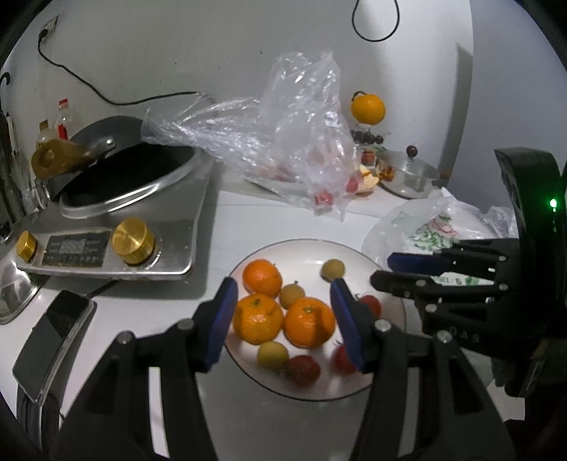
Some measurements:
Give me the range from the camera to point [338, 246].
Its depth is about 9.7 inches.
whether point [429, 115] is farther from the viewer than point [307, 410]
Yes.
What's the range from the camera to point [442, 154]?
29.9 inches from the camera.
